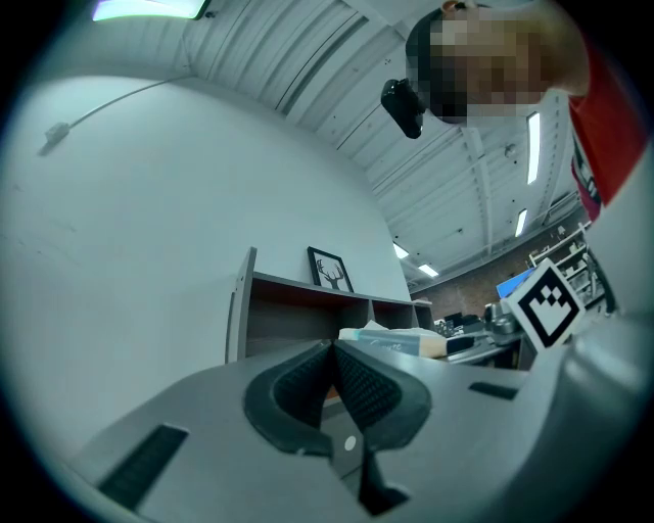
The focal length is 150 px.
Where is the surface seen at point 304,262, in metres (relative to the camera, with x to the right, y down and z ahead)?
(-0.079, 0.004, 0.501)

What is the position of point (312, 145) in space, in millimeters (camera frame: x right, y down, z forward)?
(-128, -933, 1073)

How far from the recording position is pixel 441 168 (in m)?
1.585

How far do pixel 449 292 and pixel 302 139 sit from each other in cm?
576.7

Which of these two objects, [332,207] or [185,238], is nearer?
[185,238]

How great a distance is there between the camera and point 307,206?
64.8 centimetres

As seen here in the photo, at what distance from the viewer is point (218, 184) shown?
409 millimetres

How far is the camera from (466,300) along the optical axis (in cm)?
385.4

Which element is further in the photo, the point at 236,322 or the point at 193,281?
the point at 193,281

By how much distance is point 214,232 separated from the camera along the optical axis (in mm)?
348

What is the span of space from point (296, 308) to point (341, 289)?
0.165 meters

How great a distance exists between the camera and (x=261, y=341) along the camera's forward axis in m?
0.306

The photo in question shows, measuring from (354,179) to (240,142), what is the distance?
0.966 meters

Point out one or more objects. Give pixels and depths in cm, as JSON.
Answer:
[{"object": "pack", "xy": [393, 341], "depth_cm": 14.6}]

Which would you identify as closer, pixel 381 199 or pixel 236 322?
pixel 236 322

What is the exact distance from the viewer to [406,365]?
64 mm

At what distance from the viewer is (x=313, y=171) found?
0.852 m

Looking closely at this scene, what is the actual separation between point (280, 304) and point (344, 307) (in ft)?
0.632
